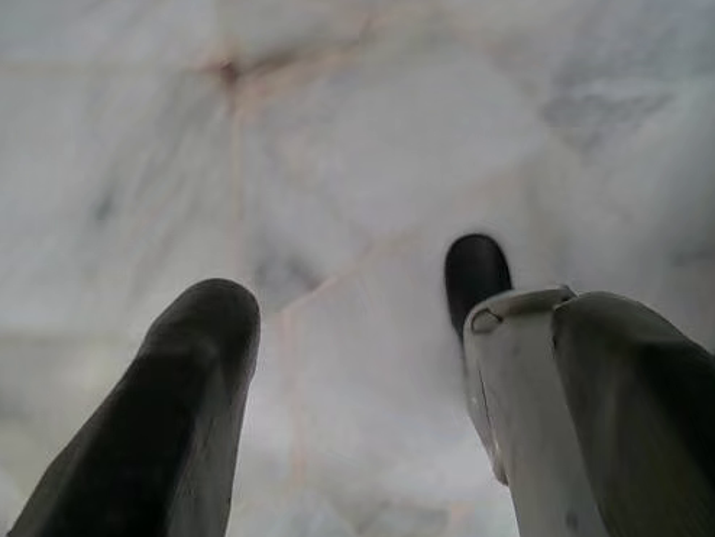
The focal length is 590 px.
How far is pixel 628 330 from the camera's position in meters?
0.08

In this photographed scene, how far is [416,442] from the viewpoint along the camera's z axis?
2.099 feet

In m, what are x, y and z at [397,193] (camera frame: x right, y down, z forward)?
(0.044, -0.081, 0.644)

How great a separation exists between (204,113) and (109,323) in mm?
265

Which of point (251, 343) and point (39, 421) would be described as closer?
point (251, 343)

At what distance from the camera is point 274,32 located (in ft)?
2.16

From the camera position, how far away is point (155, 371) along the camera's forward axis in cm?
6.9

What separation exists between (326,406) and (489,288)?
0.22 metres

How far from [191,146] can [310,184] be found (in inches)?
5.65

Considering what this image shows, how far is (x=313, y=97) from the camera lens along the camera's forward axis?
65.4 centimetres

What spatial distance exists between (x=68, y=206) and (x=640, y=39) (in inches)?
25.99

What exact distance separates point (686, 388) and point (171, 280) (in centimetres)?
65.7

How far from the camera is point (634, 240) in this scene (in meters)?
0.62

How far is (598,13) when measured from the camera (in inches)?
24.47

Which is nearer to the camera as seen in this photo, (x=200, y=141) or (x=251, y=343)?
(x=251, y=343)

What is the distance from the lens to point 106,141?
68.9 cm

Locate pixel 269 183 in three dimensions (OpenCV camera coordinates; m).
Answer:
(-0.096, -0.094, 0.661)

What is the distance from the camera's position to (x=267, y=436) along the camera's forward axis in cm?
65.6

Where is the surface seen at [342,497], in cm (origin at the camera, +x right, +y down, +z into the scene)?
(-1.6, 25.6, 64.9)

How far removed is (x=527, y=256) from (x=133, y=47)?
1.652 feet
